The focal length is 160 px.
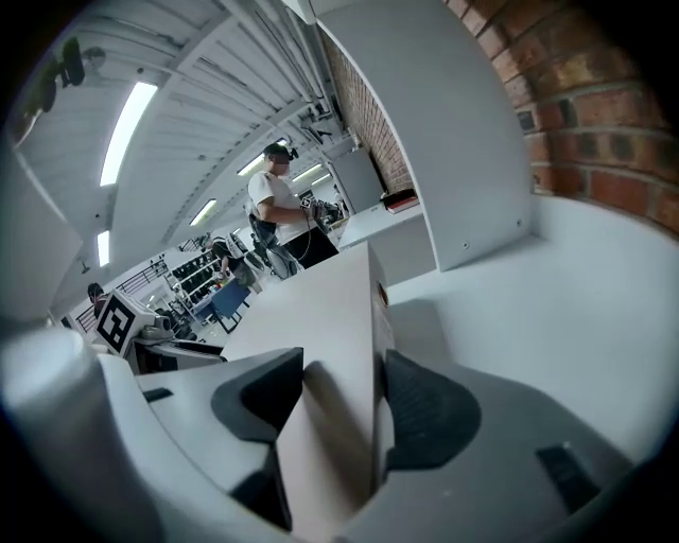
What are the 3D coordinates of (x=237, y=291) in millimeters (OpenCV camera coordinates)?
(-2075, 365, 2779)

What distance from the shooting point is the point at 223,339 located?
8.164 feet

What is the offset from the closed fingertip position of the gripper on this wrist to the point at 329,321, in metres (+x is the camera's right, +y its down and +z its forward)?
(-0.004, -0.015, 0.012)

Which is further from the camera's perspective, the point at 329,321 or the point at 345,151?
the point at 345,151

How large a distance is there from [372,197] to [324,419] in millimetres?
2305

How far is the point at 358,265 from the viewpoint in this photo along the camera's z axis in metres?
0.148

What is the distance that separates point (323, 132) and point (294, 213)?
9.955 feet

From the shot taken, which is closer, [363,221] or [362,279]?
[362,279]

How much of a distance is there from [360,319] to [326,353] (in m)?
0.033

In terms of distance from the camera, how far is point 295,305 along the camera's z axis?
0.492 feet

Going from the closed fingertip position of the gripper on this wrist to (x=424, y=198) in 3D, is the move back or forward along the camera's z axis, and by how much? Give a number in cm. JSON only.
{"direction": "forward", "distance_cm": 10.5}

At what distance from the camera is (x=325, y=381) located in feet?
0.294

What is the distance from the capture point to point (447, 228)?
22.7 centimetres

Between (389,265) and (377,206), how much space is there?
0.999 m

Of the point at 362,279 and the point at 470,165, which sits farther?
the point at 470,165

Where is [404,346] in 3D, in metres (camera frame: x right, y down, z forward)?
(0.081, 0.099, 0.195)

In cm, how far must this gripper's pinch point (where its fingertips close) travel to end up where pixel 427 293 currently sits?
20.6

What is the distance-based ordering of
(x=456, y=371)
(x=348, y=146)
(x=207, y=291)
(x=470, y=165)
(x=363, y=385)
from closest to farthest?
(x=456, y=371) → (x=363, y=385) → (x=470, y=165) → (x=348, y=146) → (x=207, y=291)

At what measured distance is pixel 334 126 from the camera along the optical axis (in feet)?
8.776

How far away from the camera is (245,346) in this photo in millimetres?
144

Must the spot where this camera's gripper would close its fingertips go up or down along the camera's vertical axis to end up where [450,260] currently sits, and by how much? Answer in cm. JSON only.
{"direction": "up", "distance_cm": 7.4}

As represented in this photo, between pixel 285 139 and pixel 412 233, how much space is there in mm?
3636

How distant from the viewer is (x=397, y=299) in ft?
0.904

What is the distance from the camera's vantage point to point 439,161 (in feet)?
0.600

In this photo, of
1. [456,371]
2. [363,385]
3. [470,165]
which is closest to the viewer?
[456,371]

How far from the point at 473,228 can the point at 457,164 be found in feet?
0.346

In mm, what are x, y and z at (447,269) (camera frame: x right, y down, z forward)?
(187, -5, 261)
